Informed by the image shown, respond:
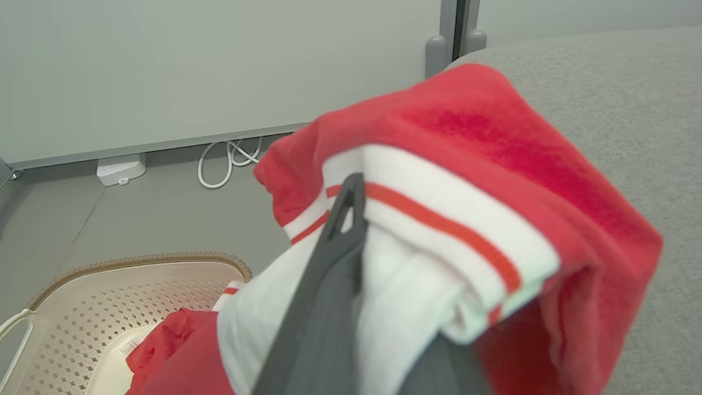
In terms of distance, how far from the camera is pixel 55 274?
27.65 inches

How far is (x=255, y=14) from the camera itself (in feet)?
2.018

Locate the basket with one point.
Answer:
(44,321)

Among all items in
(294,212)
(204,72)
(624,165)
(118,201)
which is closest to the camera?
(294,212)

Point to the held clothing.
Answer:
(486,184)

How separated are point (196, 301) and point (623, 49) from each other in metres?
0.625

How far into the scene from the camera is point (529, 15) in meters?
0.646

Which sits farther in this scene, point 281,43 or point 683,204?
point 281,43

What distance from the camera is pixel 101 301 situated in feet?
1.762

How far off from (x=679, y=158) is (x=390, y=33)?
1.720 ft

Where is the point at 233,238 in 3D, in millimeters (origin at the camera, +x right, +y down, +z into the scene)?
(-217, 74, 714)

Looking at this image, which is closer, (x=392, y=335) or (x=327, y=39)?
(x=392, y=335)

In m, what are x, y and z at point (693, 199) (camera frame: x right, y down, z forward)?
(0.224, 0.002, 0.222)

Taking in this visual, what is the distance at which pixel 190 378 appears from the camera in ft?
0.489

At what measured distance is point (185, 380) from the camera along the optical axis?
150 mm

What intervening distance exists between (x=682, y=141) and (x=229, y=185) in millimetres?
750

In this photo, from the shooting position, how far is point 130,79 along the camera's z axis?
688 mm

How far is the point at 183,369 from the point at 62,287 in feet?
1.531

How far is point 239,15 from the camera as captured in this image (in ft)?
2.019
